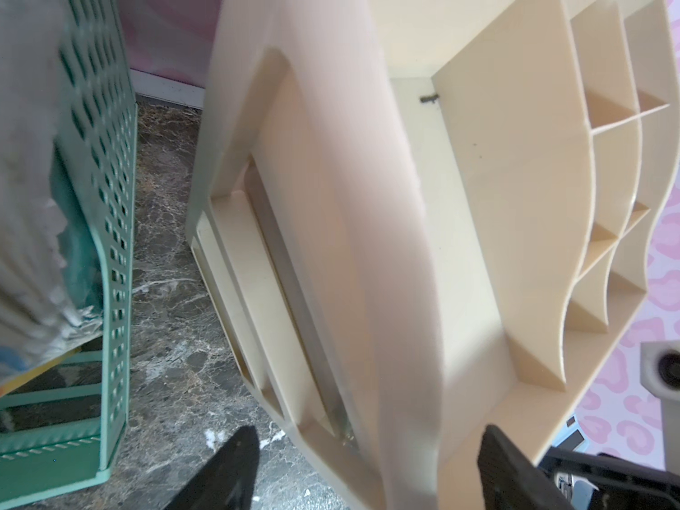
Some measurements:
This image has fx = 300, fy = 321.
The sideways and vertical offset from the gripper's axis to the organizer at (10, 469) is 217 mm left and 95 mm down.
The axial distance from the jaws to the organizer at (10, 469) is 50 mm.
